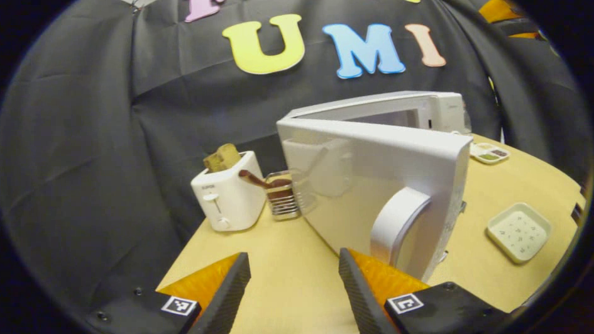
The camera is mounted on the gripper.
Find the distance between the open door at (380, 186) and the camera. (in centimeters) 15.3 centimeters.
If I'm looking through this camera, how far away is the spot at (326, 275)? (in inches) 11.6 inches.
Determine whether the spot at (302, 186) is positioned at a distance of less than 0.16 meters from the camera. No.
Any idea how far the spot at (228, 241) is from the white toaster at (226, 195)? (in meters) 0.130 meters.
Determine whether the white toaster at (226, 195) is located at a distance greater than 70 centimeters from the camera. No.
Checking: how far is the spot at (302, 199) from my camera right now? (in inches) 16.1 inches.
